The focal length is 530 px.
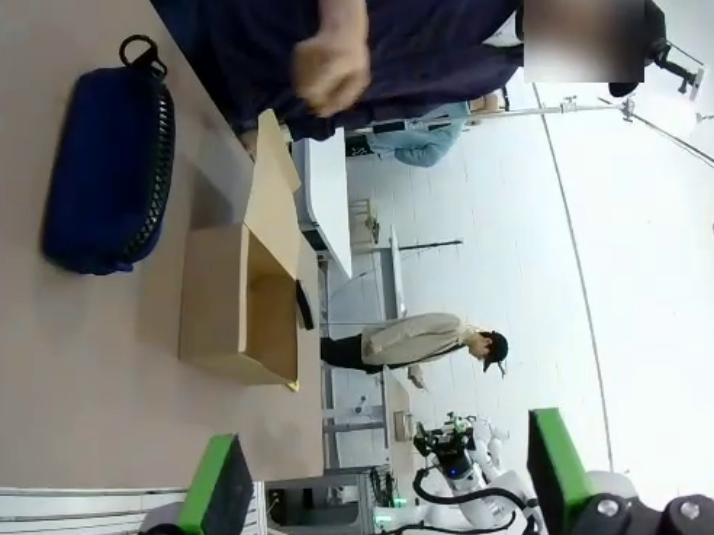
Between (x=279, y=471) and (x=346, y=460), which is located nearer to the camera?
(x=279, y=471)

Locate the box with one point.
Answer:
[240,309]

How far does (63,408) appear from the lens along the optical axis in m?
0.412

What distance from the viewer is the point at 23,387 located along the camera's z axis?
366mm

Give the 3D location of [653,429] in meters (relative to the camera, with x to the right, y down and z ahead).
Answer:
(2.540, 1.386, 3.868)

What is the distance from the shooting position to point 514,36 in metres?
0.869

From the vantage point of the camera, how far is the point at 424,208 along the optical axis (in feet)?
16.574

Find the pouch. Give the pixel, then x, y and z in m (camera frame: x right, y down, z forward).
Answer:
[108,174], at (-0.223, -0.084, 0.431)

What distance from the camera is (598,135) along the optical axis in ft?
15.806

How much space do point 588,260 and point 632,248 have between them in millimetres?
448

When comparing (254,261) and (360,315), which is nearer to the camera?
(254,261)

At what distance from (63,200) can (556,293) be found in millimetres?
4562

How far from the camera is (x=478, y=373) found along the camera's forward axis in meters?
4.442

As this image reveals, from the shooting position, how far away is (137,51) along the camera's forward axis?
58.8cm

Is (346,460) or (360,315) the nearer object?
(346,460)

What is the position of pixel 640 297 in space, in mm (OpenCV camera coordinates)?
(2542, 261, 4250)

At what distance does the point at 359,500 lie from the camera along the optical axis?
2.551 metres

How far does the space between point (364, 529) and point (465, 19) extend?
237.3cm

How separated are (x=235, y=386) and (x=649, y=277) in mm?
4489

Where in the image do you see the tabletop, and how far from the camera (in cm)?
(2, 363), 34.6 cm
